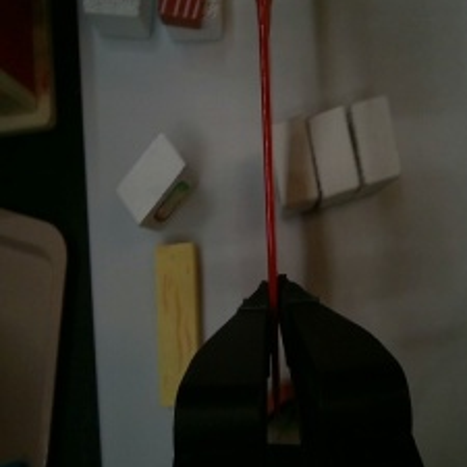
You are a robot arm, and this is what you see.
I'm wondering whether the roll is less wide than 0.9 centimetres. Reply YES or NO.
NO

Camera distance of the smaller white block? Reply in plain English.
Looks like 18.9 centimetres.

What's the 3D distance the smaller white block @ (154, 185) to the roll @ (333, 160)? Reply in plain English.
Roughly 10.3 centimetres.

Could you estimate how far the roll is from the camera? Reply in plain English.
It's 18.2 centimetres away.

